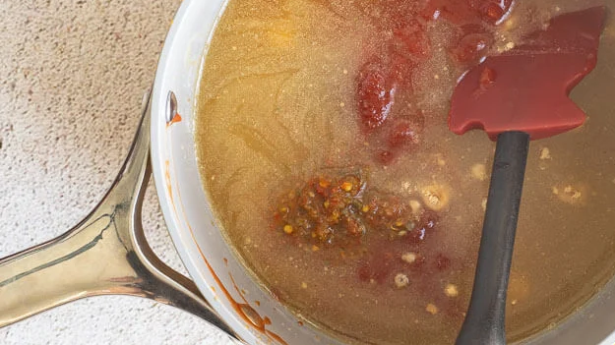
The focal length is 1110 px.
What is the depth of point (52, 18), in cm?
54.6
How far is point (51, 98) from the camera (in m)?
0.55
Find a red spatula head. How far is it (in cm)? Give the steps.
Pixel: (531, 81)
Opposite edges: (453, 132), (602, 28)
Size in pixels = √((602 − 453)² + (132 − 28)²) = 182 px
Actual size ≈ 8.3 cm
Depth = focal length × actual size / size in pixels = 1110 × 8.3 / 182 = 50.6 cm
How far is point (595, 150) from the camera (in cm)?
51.4
